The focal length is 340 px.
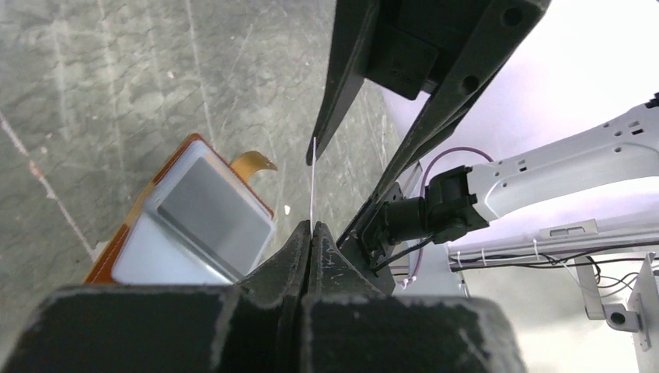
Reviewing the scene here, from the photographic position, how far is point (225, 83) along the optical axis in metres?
0.314

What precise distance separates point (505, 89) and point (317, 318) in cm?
72.3

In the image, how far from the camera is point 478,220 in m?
0.430

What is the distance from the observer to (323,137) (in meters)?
0.195

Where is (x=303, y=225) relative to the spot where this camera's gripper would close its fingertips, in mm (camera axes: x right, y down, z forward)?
(-4, -3, -17)

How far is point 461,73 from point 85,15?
0.239 metres

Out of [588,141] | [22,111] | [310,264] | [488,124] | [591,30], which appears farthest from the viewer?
[488,124]

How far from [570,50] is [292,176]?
54.7 centimetres

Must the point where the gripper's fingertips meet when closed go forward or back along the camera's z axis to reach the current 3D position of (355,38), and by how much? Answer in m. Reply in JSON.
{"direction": "forward", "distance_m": 0.023}

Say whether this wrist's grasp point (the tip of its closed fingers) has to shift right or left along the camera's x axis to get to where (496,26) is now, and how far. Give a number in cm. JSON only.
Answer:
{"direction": "right", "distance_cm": 7.9}

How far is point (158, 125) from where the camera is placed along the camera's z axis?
245 mm

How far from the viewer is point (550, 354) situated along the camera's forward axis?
95.6 cm

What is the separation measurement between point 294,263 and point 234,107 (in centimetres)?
25.4

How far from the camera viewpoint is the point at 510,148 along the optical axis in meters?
0.680

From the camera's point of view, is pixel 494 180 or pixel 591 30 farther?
pixel 591 30

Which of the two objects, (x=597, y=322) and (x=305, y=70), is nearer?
(x=305, y=70)

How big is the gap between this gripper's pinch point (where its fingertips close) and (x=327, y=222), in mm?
255

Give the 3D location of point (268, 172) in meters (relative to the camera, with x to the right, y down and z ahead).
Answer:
(-0.060, -0.016, 0.335)

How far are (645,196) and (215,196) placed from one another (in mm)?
798

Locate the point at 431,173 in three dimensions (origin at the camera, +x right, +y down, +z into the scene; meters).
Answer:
(0.239, -0.035, 0.777)

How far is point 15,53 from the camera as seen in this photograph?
183 mm

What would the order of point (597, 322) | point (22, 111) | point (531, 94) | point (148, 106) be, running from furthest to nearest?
point (597, 322) → point (531, 94) → point (148, 106) → point (22, 111)

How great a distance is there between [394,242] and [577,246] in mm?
450

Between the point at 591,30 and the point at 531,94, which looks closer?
the point at 591,30

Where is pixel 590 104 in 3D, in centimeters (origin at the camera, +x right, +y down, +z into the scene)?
(46.6, -15.0, 59.1)

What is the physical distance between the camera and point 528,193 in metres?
0.392

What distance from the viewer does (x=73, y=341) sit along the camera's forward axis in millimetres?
31
